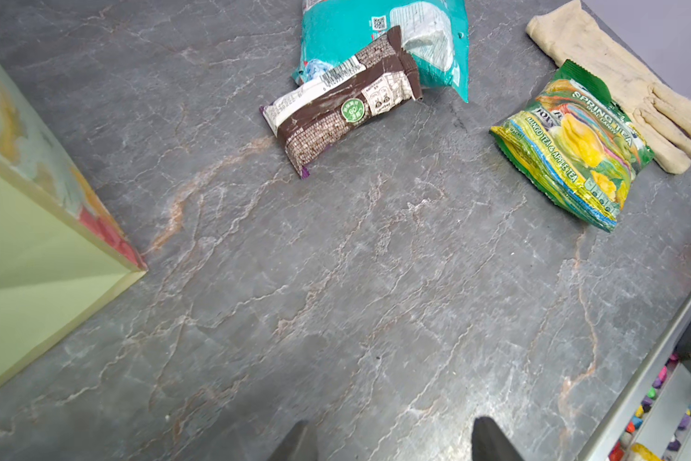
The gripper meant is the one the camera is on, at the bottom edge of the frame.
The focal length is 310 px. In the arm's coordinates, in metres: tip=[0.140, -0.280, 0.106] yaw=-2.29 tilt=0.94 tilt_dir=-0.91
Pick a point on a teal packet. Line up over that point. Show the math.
Teal packet: pixel (348, 17)
Going straight down, the gripper lands at: (345, 433)
Error right in the image ≈ -0.018 m
Error up in the image ≈ 0.288 m
Image right, in the arm's axes = (cos(yaw), sin(yaw)) = (cos(-2.29), sin(-2.29)) = (-0.659, -0.752)
Image up, in the arm's axes = (-sin(yaw), cos(yaw)) = (0.752, -0.659)
Move = error right * image right + error up * image up = -0.018 * (-0.659, -0.752) + 0.288 * (0.752, -0.659) = (0.228, -0.176) m
Goal = tip + move = (0.140, -0.280) + (0.228, -0.176) = (0.368, -0.456) m
Length of the move = sqrt(0.228^2 + (-0.176)^2) = 0.288 m
Lined up before the move (within 0.02 m)? 0.288 >= 0.02, so no
